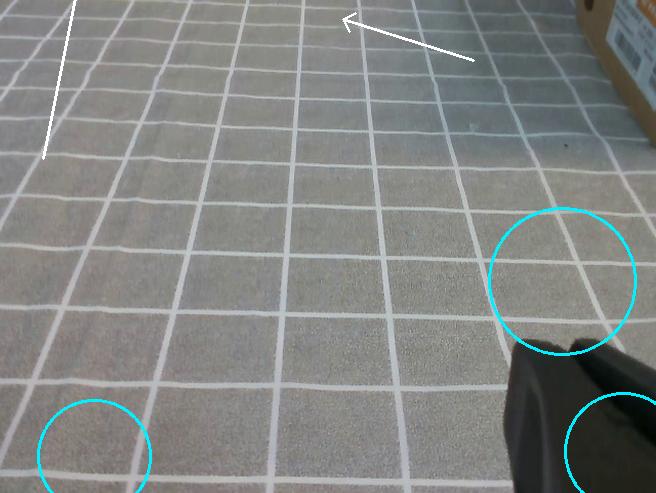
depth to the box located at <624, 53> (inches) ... 16.9
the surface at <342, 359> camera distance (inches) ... 10.2
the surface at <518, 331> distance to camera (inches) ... 10.8
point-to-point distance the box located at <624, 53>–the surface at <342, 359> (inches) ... 12.5
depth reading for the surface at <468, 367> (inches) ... 10.2
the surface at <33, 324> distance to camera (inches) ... 10.6
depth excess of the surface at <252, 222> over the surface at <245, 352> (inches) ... 2.4
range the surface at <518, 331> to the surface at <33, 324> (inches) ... 8.3
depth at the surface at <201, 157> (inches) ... 14.3
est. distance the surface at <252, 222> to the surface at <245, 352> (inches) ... 3.3
